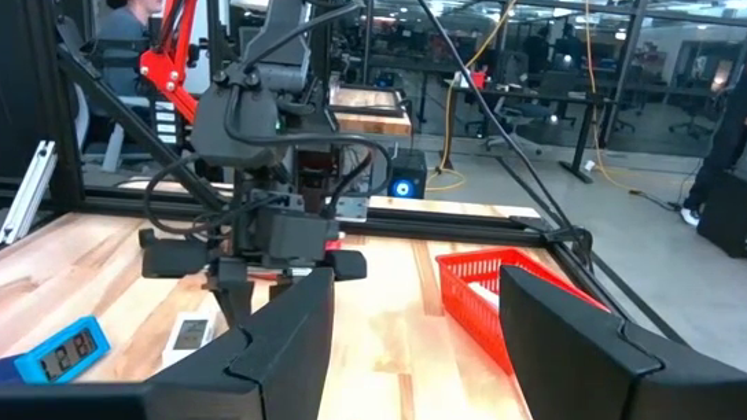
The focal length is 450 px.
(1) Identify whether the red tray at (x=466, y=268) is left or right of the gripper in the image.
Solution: right
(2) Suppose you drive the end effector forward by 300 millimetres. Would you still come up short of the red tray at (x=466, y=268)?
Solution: yep
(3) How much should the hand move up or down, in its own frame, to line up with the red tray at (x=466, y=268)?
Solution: down by 181 millimetres
